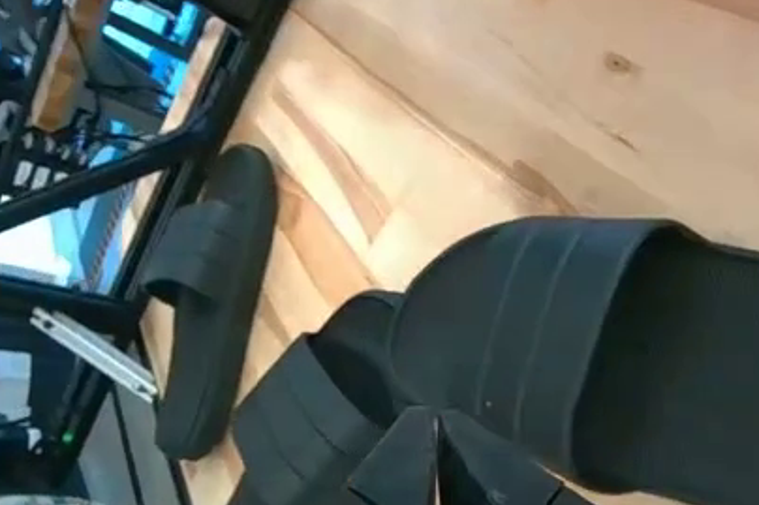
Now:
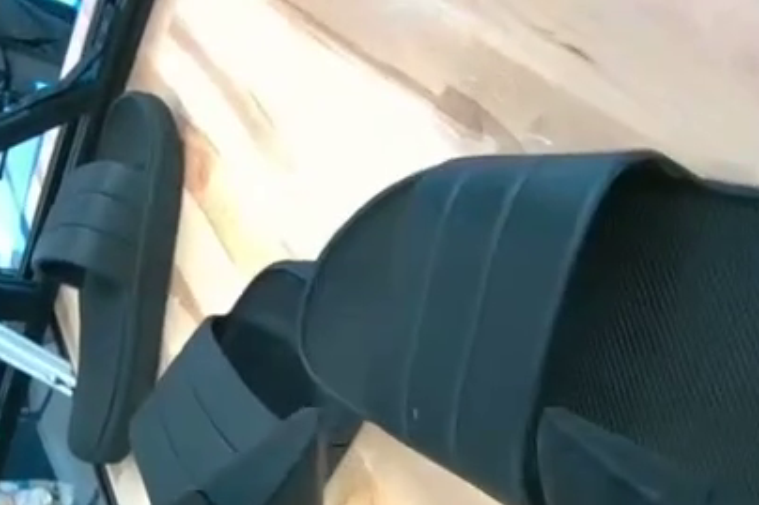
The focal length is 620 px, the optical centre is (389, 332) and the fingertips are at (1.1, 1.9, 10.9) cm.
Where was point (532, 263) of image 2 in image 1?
[582, 298]
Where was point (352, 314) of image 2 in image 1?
[435, 333]
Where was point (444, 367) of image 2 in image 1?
[512, 375]
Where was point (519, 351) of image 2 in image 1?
[570, 362]
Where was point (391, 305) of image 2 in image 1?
[472, 325]
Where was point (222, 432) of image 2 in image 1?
[319, 430]
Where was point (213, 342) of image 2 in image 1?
[310, 355]
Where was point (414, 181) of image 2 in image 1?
[490, 234]
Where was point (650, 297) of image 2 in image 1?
[665, 329]
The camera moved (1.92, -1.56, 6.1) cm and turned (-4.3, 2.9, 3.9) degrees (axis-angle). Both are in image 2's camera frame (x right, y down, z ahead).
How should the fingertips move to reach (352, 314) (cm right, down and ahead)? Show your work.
Match in image 1: (435, 333)
Lens distortion: small
Without the rotation = (435, 333) rotated by (4.3, -2.9, -3.9) degrees = (402, 284)
Parallax in x = 402 − 352 = 50 px
Pixels from centre = 402 − 389 = 13 px
Depth = (focal length × move right − pixels from centre × move ahead) / parallax = (620 × 1.92 − 13 × 6.1) / 50 = (1190.4 − 79.3) / 50 = 1111.1 / 50 = 22.2 cm
Right of the camera = (x − centre x) × depth / focal length = (352 − 389) × 22.2 / 620 = -1.3 cm
Down from the camera = (y − centre y) × depth / focal length = (314 − 332) × 22.2 / 620 = -0.6 cm
From the fingertips = (right, down, depth) − fingertips = (-1.3, -0.6, 22.2) − (1.1, 1.9, 10.9) = (-2.4, -2.5, 11.3) cm
Between the fingers? no
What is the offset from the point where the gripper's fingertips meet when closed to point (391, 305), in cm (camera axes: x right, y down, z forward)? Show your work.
Match in image 1: (472, 325)
Lens distortion: small
Without the rotation = (472, 325) rotated by (4.3, -2.9, -3.9) degrees = (438, 274)
Parallax in x = 438 − 391 = 47 px
Pixels from centre = 438 − 389 = 49 px
Depth = (focal length × move right − pixels from centre × move ahead) / parallax = (620 × 1.92 − 49 × 6.1) / 47 = (1190.4 − 298.9) / 47 = 891.5 / 47 = 19.0 cm
Right of the camera = (x − centre x) × depth / focal length = (391 − 389) × 19.0 / 620 = 0.1 cm
Down from the camera = (y − centre y) × depth / focal length = (305 − 332) × 19.0 / 620 = -0.8 cm
From the fingertips = (right, down, depth) − fingertips = (0.1, -0.8, 19.0) − (1.1, 1.9, 10.9) = (-1.0, -2.7, 8.1) cm
Between the fingers? no
